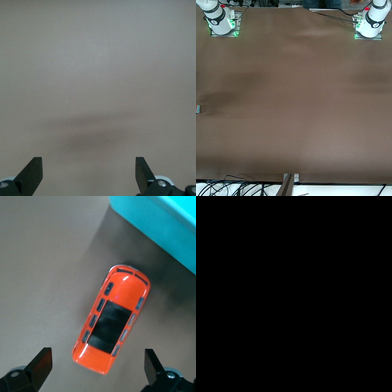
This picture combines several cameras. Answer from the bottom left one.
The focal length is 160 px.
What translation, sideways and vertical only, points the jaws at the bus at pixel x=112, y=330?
Right by 1.3 cm; up by 2.4 cm
